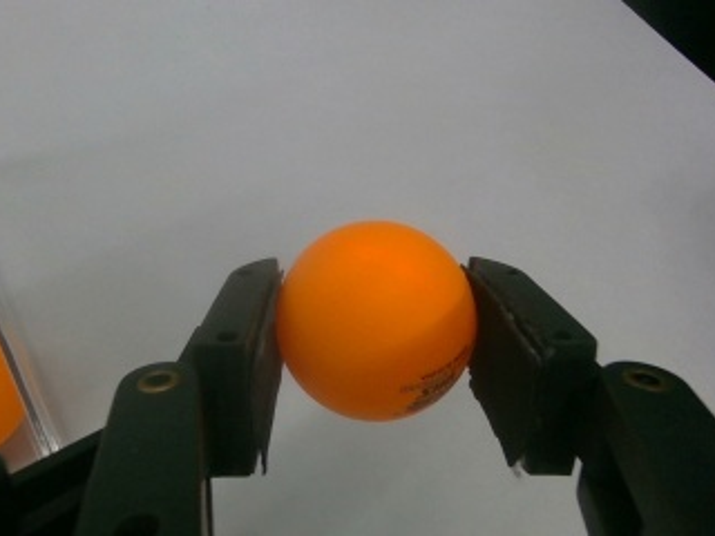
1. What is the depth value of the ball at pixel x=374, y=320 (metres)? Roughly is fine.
I'd say 0.08m.
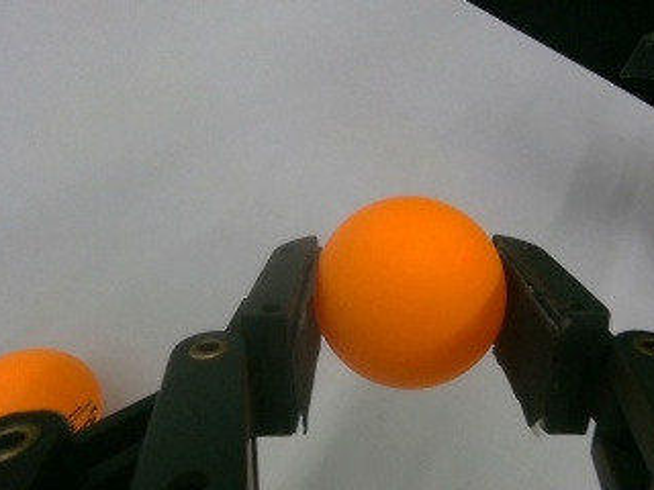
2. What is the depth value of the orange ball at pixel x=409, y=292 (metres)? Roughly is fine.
I'd say 0.07m.
